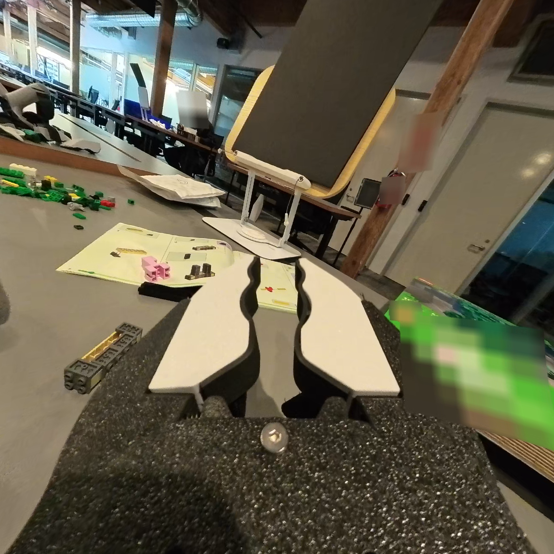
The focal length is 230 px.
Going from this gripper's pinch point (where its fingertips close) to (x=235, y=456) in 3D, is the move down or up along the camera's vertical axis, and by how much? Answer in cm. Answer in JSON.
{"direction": "down", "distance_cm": 4.6}

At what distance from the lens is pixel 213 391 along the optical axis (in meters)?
0.064

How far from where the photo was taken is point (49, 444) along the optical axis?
4.79 inches

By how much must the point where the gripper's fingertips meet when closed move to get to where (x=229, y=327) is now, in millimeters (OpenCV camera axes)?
(-17, 27, -62)

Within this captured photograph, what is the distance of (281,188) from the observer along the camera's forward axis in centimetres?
196.2

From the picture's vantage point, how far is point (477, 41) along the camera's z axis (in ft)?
5.783

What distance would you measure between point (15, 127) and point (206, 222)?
1.471 ft

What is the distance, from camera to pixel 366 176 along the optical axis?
3.675 meters

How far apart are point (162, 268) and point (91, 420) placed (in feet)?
0.803

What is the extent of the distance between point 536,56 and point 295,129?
12.644 feet

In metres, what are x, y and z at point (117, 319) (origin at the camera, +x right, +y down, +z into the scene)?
(-0.144, 0.038, 0.210)

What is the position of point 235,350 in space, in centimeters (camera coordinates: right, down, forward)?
(-1.3, 2.3, 7.3)

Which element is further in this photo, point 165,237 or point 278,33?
point 278,33

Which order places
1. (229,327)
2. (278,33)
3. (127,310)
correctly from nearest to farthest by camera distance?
1. (229,327)
2. (127,310)
3. (278,33)

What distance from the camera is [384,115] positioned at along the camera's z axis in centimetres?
40.9

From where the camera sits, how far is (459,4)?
2.626m

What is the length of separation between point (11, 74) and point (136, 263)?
300.04 inches

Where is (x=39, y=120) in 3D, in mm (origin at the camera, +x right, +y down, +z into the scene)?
(-585, -385, 573)

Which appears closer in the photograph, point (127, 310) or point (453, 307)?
point (127, 310)

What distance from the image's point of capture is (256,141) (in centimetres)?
52.6

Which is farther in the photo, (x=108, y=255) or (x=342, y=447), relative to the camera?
(x=108, y=255)

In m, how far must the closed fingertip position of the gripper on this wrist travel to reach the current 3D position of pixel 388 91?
0.455

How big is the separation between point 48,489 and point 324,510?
0.053m

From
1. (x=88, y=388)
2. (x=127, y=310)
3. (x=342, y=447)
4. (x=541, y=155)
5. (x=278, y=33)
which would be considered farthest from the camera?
(x=278, y=33)

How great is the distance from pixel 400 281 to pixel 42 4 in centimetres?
907.3

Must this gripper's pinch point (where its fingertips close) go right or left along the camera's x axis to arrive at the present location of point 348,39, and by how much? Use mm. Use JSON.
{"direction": "right", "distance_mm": 139}

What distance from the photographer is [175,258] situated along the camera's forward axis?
1.102 ft
